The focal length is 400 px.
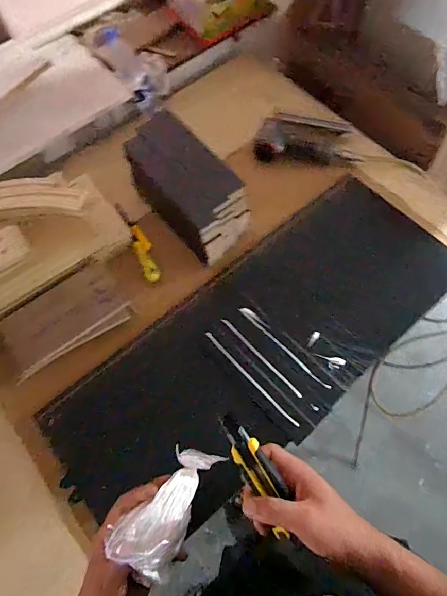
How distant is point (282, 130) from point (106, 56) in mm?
541

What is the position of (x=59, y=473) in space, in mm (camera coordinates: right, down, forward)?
(-311, 333, 763)

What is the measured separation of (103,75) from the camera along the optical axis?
1.110 meters

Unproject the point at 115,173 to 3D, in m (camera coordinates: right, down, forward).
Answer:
(-0.309, -0.355, 1.150)

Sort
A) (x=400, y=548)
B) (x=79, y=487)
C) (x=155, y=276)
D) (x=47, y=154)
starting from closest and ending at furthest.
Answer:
(x=400, y=548) → (x=79, y=487) → (x=155, y=276) → (x=47, y=154)

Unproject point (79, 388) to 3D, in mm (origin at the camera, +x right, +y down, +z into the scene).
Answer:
(-294, 184, 816)

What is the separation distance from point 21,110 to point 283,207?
0.721 m

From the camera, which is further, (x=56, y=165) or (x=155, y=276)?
(x=56, y=165)

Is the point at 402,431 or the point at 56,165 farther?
the point at 402,431

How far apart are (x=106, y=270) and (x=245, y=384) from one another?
400 millimetres

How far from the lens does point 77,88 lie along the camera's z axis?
109.2 cm

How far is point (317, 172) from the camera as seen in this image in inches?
39.97

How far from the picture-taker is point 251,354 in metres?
0.821

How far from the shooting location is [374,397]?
5.172 feet

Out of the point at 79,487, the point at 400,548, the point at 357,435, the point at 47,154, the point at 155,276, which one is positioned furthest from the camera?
the point at 357,435

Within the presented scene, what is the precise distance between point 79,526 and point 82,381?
26.1 cm

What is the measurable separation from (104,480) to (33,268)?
1.474 ft

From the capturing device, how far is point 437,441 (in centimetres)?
148.5

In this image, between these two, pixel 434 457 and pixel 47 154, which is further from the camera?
pixel 434 457

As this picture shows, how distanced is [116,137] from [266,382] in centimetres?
81.0

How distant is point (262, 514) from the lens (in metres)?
0.400

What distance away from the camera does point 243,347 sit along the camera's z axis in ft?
2.713

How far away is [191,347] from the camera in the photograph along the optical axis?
0.828 m
